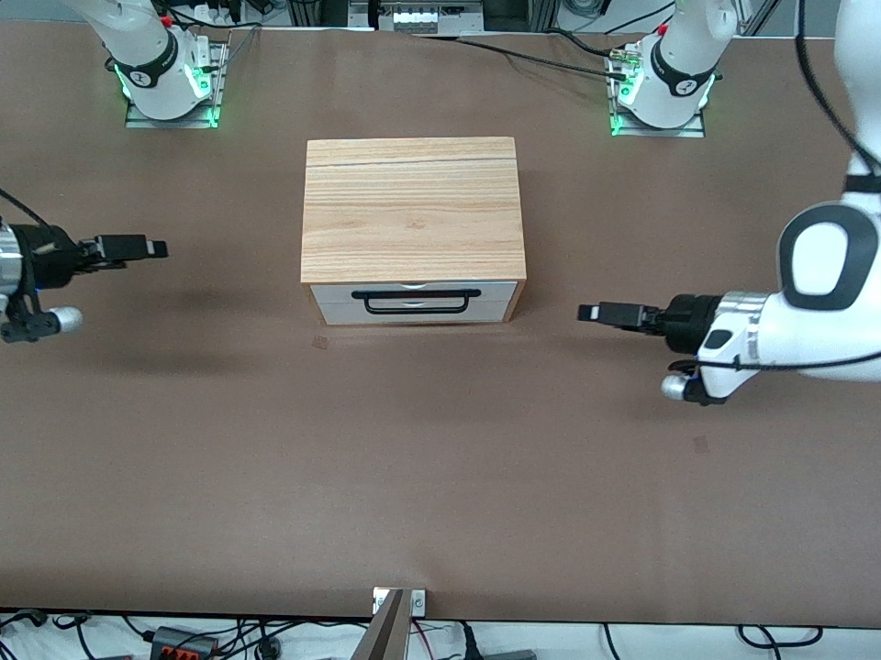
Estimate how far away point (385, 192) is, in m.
0.966
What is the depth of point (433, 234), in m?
0.941
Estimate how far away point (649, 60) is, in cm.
118.3
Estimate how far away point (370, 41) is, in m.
1.323
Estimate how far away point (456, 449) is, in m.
1.048
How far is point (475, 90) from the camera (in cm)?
128.0
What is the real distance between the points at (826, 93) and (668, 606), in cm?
112.0
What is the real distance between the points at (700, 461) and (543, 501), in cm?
28.4
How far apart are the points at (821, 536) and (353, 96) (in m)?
1.200
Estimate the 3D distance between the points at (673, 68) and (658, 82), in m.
0.050
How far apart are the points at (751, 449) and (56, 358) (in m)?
1.257
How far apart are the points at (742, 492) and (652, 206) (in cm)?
56.1
